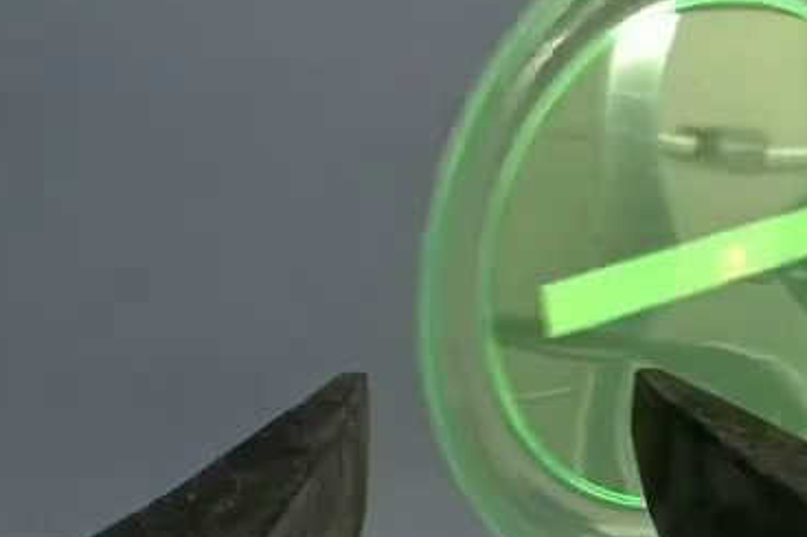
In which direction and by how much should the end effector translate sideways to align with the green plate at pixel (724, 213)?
Should be 0.056m right.
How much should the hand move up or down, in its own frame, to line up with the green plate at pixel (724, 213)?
That's 0.015m up, gripper frame.
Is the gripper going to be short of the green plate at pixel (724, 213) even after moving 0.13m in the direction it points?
nope
